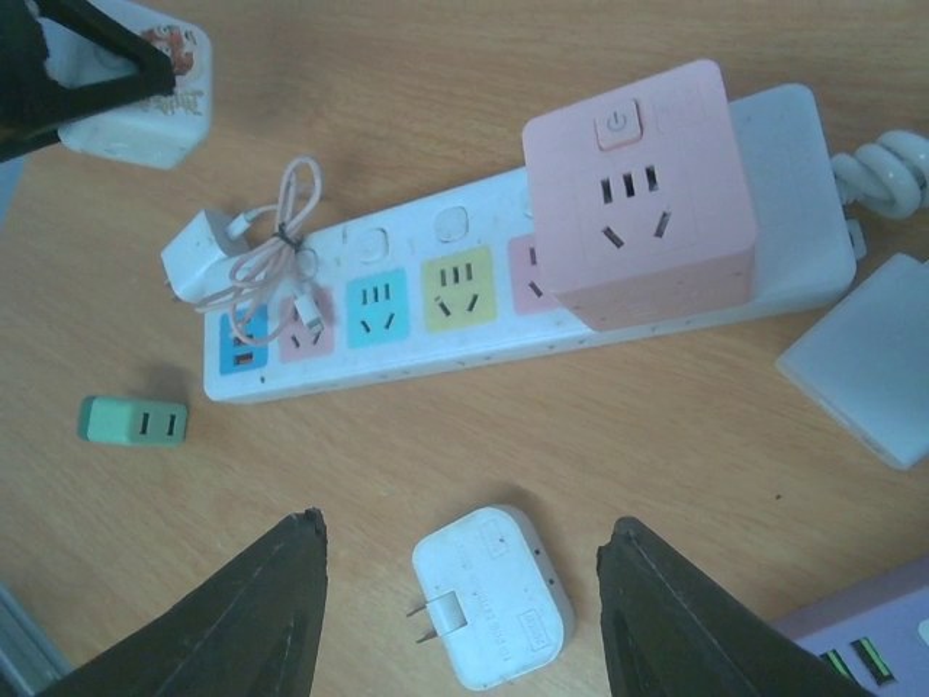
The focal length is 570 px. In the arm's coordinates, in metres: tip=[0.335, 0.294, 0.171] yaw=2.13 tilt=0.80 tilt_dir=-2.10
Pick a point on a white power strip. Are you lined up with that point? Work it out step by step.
White power strip: pixel (427, 289)
Going straight down, the gripper lands at: (629, 507)
Gap right in the image ≈ -0.076 m
Gap up in the image ≈ 0.094 m
Image right, in the arm's axes = (cos(yaw), sin(yaw)) = (cos(2.13), sin(2.13)) = (-0.531, 0.848)
Image up, in the arm's axes = (-sin(yaw), cos(yaw)) = (-0.848, -0.531)
Move = gap right · image right + gap up · image up = -0.076 · (-0.531, 0.848) + 0.094 · (-0.848, -0.531) = (-0.039, -0.114) m
New position = tip + move = (0.335, 0.294) + (-0.039, -0.114) = (0.296, 0.180) m
Distance to move = √((-0.039)² + (-0.114)²) = 0.120 m
Lined up (within 0.02 m)? 0.120 ≥ 0.02, so no
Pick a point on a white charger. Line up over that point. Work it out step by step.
White charger: pixel (498, 606)
Going straight down, the gripper lands at: (629, 507)
Gap right in the image ≈ -0.051 m
Gap up in the image ≈ -0.039 m
Image right, in the arm's axes = (cos(yaw), sin(yaw)) = (cos(2.13), sin(2.13)) = (-0.531, 0.848)
Image up, in the arm's axes = (-sin(yaw), cos(yaw)) = (-0.848, -0.531)
Move = gap right · image right + gap up · image up = -0.051 · (-0.531, 0.848) + (-0.039) · (-0.848, -0.531) = (0.060, -0.023) m
New position = tip + move = (0.335, 0.294) + (0.060, -0.023) = (0.395, 0.271) m
Distance to move = √(0.060² + (-0.023)²) = 0.064 m
Lined up already (within 0.02 m)? 0.064 ≥ 0.02, so no
